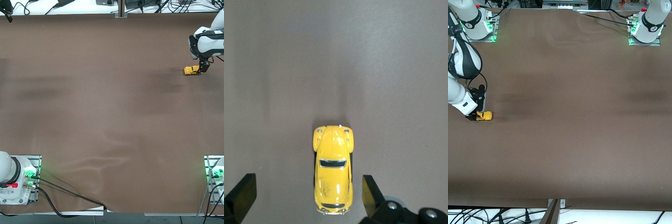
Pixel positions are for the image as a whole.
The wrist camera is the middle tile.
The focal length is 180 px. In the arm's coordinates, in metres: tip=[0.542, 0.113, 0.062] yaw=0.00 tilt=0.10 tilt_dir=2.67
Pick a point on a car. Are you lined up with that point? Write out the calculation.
Car: pixel (333, 175)
Spot straight below the gripper: (315, 164)
Offset right in the image ≈ 0.020 m
Offset up in the image ≈ -0.010 m
Image right, in the arm's axes = (cos(yaw), sin(yaw)) = (cos(0.00), sin(0.00)) = (1.000, 0.000)
Image up, in the arm's axes = (-sin(yaw), cos(yaw)) = (0.000, 1.000)
Move = offset right × image right + offset up × image up = 0.020 × (1.000, 0.000) + (-0.010) × (0.000, 1.000) = (0.020, -0.010) m
Goal = tip + move = (0.542, 0.113) + (0.020, -0.010) = (0.562, 0.103) m
Length of the move = √(0.020² + (-0.010)²) = 0.022 m
Lined up (within 0.02 m)? 0.022 ≥ 0.02, so no
